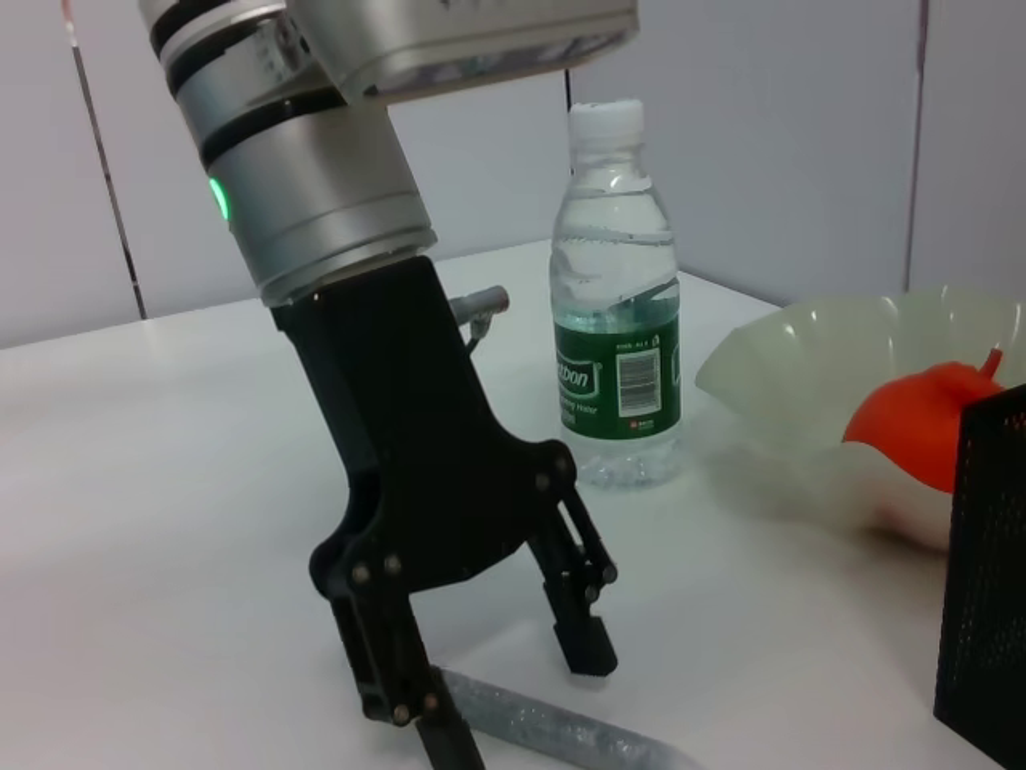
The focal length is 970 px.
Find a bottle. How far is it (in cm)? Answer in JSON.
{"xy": [614, 255], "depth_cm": 42.5}
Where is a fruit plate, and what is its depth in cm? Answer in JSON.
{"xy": [795, 369], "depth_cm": 50.1}
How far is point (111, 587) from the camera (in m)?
0.43
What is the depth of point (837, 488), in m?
0.39
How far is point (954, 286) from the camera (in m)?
0.56
